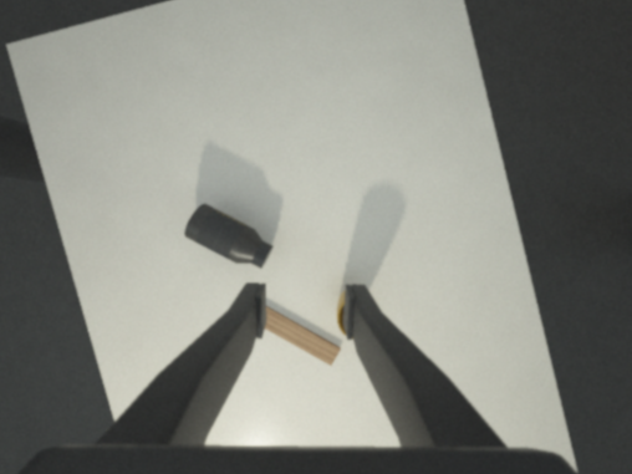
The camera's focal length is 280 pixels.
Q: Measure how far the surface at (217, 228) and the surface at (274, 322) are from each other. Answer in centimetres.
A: 13.5 cm.
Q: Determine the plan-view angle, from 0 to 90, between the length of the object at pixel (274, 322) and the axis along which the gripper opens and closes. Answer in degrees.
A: 29 degrees.
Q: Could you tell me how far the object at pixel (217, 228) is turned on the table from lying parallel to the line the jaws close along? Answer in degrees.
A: 27 degrees.
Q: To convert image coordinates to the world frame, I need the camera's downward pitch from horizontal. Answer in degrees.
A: 86 degrees.
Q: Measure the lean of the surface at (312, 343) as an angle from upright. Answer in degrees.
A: 89 degrees.
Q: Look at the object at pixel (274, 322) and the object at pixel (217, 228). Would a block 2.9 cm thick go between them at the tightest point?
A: Yes.
